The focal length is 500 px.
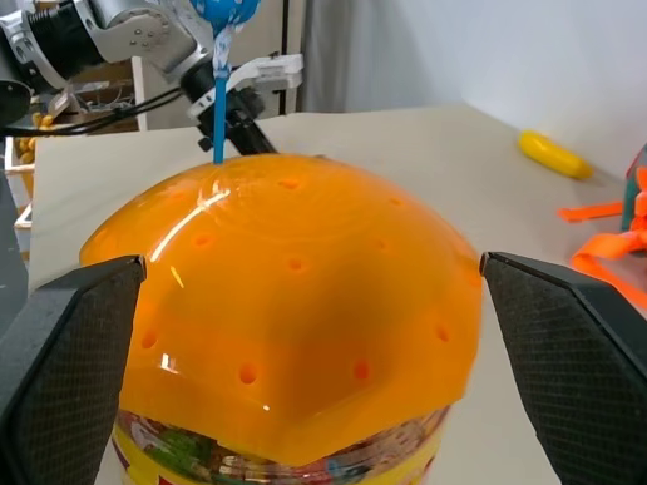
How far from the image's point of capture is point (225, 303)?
0.13m

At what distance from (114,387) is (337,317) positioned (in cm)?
6.2

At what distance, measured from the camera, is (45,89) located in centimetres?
41.4

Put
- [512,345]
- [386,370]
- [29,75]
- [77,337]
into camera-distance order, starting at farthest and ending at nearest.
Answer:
[29,75]
[386,370]
[512,345]
[77,337]

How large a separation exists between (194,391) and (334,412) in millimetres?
35

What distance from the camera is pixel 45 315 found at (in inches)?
2.63

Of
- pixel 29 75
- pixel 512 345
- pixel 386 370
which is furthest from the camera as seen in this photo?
pixel 29 75

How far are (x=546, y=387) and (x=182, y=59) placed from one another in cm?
45.4

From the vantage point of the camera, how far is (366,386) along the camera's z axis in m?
0.13

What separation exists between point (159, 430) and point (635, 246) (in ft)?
1.70

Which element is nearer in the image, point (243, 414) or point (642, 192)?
point (243, 414)

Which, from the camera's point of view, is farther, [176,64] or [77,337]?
[176,64]

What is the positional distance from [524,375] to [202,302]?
0.262 feet

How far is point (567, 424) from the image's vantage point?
76 mm

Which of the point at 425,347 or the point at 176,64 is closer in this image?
the point at 425,347

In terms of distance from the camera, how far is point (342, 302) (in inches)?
5.22

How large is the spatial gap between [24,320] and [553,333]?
0.262 ft

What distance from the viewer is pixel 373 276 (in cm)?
14.1

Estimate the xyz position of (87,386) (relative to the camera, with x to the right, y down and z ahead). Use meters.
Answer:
(-0.035, 0.021, 0.070)

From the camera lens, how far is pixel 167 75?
0.47 metres

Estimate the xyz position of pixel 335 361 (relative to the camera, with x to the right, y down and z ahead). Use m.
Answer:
(0.003, 0.030, 0.125)

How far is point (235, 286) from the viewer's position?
13.3 centimetres

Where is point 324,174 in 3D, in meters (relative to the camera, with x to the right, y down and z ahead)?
(0.000, -0.024, 0.178)
